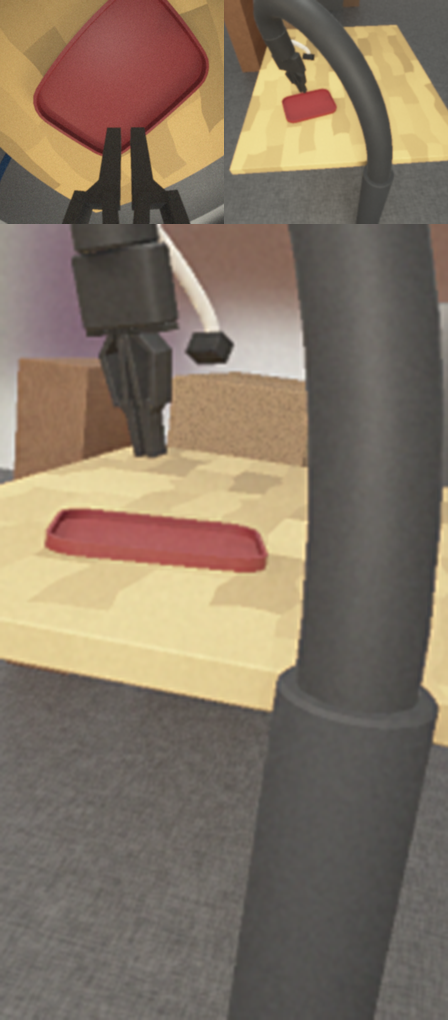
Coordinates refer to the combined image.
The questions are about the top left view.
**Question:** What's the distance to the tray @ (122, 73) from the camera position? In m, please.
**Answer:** 0.167 m

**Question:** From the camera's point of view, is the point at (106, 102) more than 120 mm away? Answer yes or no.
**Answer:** yes

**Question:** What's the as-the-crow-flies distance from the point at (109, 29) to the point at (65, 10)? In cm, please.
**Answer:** 5.4 cm

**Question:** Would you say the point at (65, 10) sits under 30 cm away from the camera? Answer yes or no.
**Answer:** yes

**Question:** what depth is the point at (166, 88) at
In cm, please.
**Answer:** 18.0 cm

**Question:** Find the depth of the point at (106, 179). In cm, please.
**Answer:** 7.6 cm

